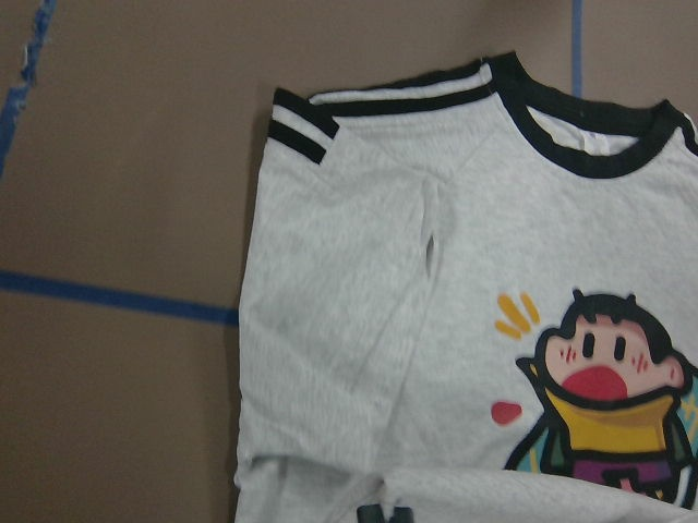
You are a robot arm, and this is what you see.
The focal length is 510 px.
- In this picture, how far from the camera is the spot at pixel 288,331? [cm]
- 31.2 centimeters
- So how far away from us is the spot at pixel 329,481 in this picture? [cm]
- 29.5 centimeters
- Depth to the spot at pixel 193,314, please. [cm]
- 30.5 centimeters
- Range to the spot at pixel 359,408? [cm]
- 30.9 centimeters
